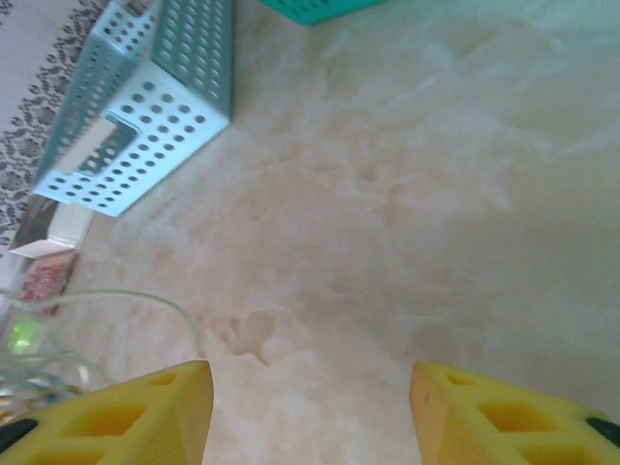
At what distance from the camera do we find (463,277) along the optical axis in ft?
0.490

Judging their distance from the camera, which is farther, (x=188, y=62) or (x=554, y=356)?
(x=188, y=62)

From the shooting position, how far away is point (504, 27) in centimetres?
18.1

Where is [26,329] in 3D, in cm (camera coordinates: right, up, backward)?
(-34.4, -11.3, -45.7)

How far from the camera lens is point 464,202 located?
0.528 ft

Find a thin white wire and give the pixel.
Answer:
[145, 295]

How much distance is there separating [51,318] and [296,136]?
1.235 feet

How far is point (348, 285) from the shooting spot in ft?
0.604

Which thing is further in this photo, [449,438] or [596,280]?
[596,280]

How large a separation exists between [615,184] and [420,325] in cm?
8.3

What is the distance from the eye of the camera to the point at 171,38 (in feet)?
0.967

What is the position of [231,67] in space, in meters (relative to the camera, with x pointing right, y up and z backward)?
(-0.075, 0.161, -0.360)

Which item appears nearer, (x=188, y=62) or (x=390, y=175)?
(x=390, y=175)

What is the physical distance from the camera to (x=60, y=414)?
0.065 metres

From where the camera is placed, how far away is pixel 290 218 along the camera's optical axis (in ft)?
0.754

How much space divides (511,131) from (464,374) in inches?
4.67

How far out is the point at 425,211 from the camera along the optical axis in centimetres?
17.2

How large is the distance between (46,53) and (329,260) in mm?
677
